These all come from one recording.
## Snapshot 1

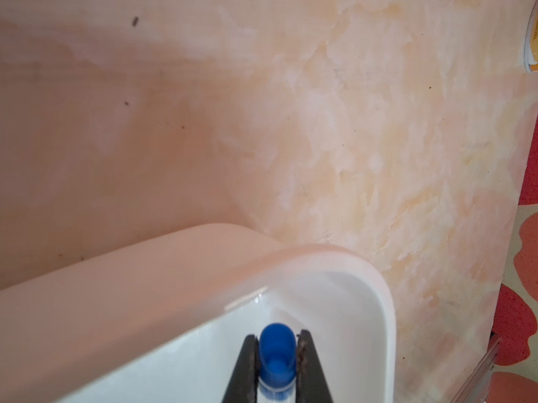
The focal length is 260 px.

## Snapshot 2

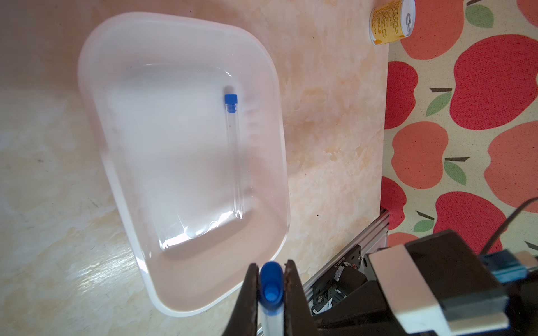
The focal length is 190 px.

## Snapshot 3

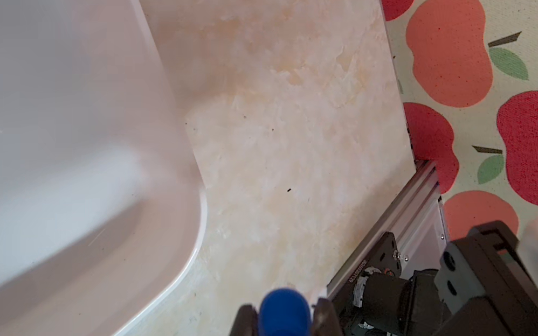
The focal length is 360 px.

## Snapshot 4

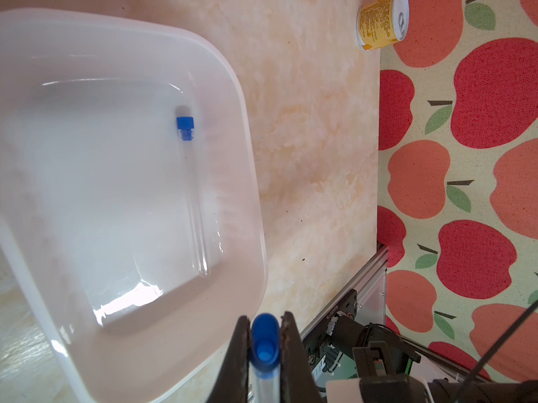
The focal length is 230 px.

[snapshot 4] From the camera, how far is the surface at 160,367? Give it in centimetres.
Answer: 19.2
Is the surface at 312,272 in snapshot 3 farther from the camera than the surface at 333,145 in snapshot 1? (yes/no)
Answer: Yes
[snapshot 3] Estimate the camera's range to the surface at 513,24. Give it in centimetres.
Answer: 52.2
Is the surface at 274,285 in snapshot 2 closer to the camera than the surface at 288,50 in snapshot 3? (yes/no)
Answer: Yes
